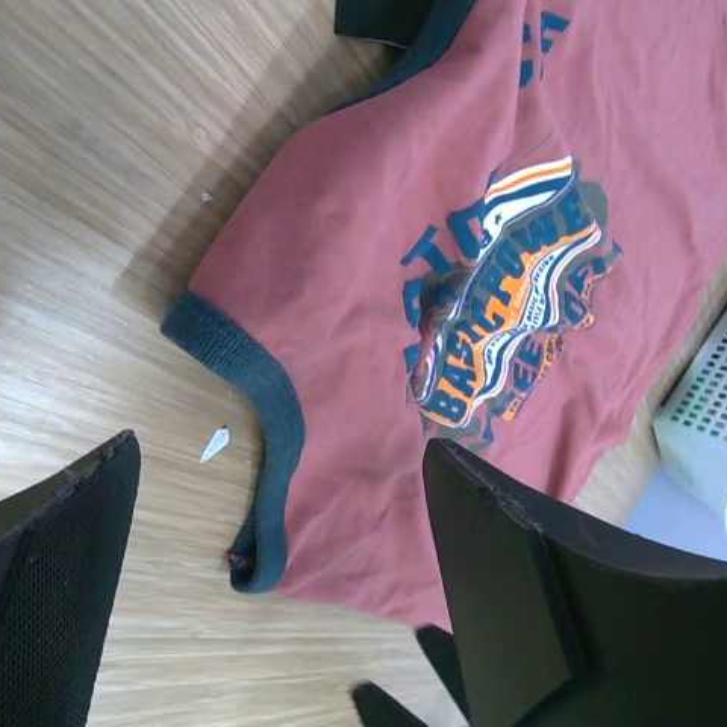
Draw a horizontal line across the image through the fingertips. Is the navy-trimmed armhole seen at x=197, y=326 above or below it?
above
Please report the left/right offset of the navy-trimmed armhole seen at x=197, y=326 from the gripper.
3 cm to the left
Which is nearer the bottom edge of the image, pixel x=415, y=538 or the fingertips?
pixel x=415, y=538
